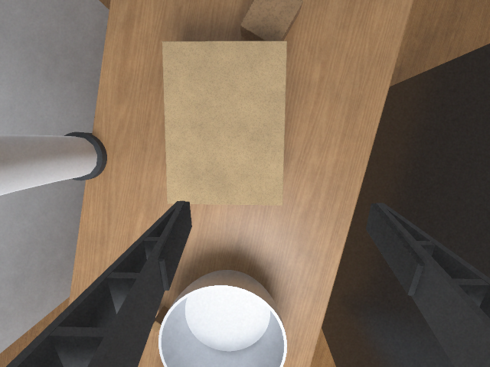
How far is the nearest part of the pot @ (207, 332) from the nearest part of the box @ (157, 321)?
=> 1.3 cm
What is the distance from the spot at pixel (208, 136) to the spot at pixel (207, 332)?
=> 40.7 cm
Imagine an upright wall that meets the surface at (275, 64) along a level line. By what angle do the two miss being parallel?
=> 90°
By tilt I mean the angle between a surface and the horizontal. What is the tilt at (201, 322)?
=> 0°
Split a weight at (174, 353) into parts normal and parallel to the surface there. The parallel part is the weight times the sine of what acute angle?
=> 83°
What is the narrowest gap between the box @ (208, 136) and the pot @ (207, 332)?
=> 13.5 cm
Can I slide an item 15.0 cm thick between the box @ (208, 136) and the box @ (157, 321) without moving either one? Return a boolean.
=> true
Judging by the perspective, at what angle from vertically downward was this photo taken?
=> 8°
